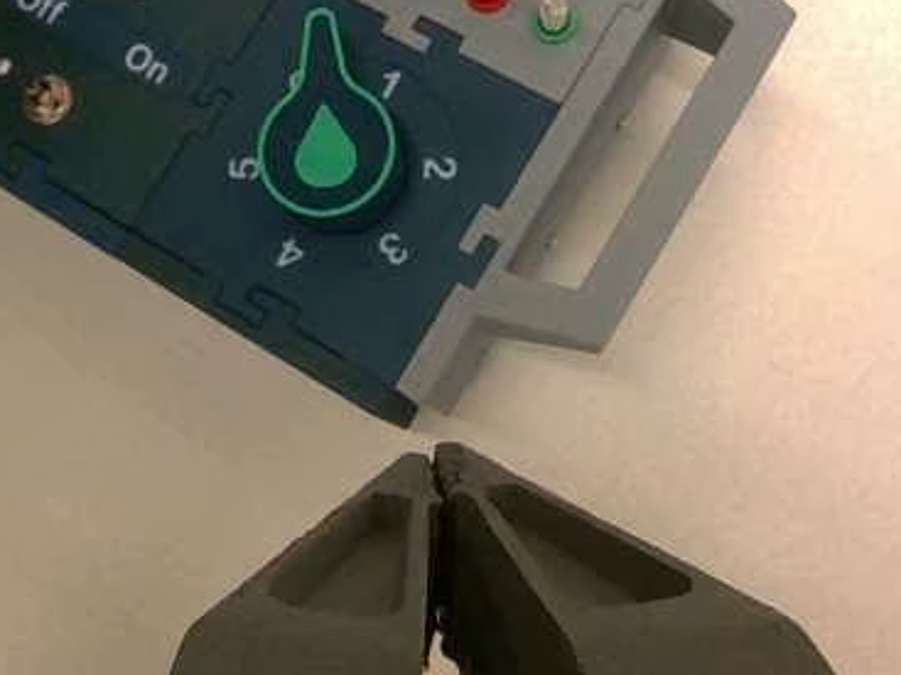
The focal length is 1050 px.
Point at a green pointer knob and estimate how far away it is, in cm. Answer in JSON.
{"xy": [325, 136], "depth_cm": 30.5}
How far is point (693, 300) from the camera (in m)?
0.384
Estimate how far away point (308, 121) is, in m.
0.307
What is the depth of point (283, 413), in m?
0.404
